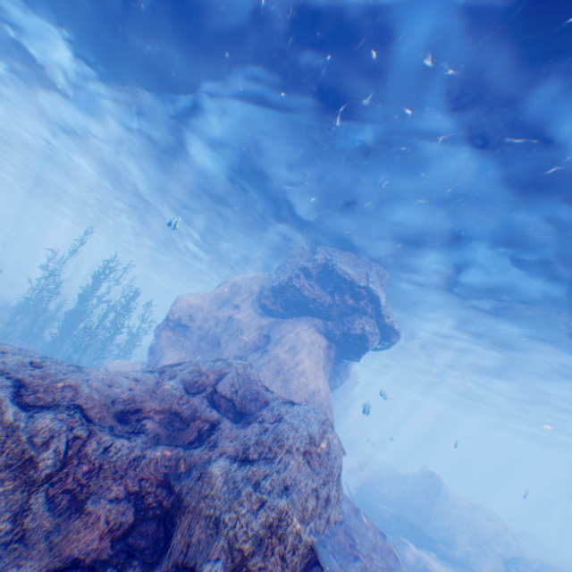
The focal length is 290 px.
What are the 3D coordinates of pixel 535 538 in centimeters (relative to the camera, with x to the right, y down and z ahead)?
(2465, 2491, 2822)

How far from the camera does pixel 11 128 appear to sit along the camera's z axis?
770 inches

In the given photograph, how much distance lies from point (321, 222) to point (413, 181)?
16.5 ft

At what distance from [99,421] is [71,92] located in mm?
14883

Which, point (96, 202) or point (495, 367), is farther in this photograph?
point (96, 202)

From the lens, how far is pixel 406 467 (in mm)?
53406

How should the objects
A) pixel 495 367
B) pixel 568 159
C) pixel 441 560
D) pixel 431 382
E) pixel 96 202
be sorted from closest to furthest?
pixel 568 159 < pixel 441 560 < pixel 495 367 < pixel 96 202 < pixel 431 382

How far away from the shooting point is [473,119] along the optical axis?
6.65 metres

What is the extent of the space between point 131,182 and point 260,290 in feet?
38.5

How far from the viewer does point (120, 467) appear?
400 centimetres

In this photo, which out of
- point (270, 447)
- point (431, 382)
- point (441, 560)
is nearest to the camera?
point (270, 447)

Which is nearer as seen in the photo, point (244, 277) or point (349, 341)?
point (349, 341)

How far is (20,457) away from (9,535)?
81cm

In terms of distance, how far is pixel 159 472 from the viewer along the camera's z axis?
4.25 metres

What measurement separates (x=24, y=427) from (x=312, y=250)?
14028 mm

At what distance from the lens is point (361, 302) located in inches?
518

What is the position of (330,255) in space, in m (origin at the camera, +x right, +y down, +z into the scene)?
(2.23, -1.55, 14.39)

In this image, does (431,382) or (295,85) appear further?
(431,382)

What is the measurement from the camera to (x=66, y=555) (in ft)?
9.98

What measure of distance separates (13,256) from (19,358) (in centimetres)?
6942

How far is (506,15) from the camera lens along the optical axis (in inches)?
195

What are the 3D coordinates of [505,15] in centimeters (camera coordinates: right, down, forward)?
(379, -467, 495)

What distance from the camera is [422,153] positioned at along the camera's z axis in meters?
8.00
